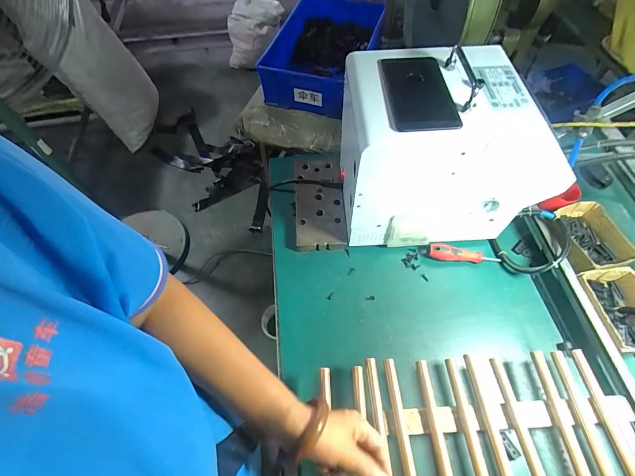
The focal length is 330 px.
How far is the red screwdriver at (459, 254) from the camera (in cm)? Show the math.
Edges: (418, 249), (500, 260)
True span across the view: about 16.2 cm
Span in pixels = sqrt((500 - 418)^2 + (260 - 249)^2) = 83 px
Distance = focal length * true span / span in pixels = 330 * 16.2 / 83 = 64.4 cm
